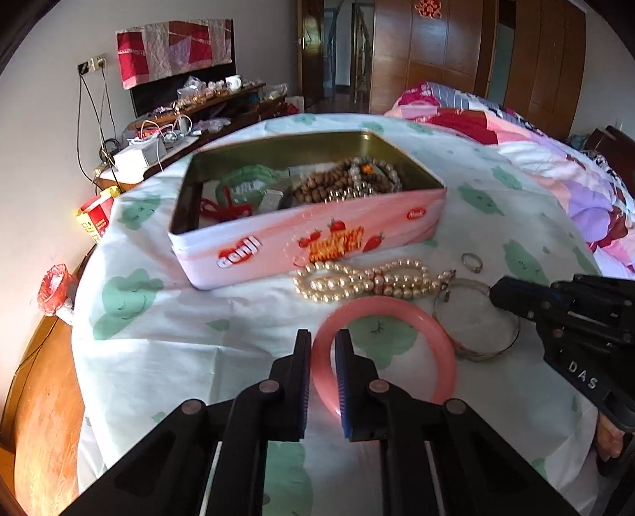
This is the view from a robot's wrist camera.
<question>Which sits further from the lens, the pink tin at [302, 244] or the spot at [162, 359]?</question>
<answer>the pink tin</answer>
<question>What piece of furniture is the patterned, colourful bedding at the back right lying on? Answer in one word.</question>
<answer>bed</answer>
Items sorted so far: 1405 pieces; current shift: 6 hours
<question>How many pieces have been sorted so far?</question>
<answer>1405 pieces</answer>
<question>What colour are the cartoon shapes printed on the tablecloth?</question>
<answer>They are light green.</answer>
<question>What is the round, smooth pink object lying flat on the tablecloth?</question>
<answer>a bangle</answer>
